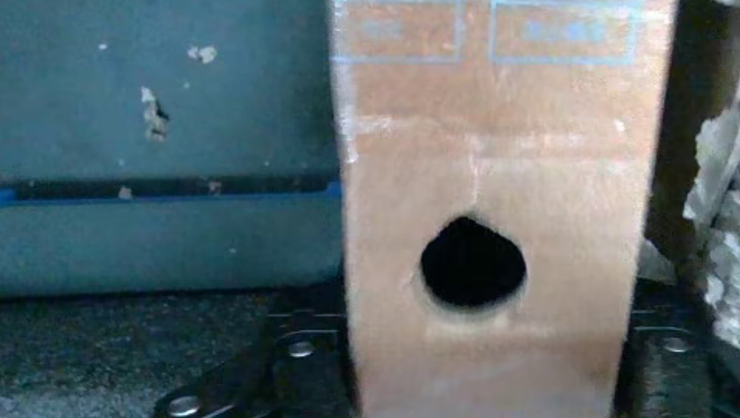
What's the 3D distance the surface at (408, 406) to the surface at (266, 127)? Answer in inches. Roughly is fine.

7 inches.

How much greater is the camera distance to the surface at (147, 47) than to the surface at (408, 406)? Answer in inches. Roughly is fine.

6 inches.

Looking at this photo, what's the depth of the surface at (234, 279)? Answer in inches. Roughly is fine.

12 inches.

Given the surface at (112, 364) and the surface at (36, 195), return the one farther from the camera.

The surface at (36, 195).

Find which of the surface at (266, 127) and the surface at (124, 378) lies farther from the camera.

The surface at (266, 127).

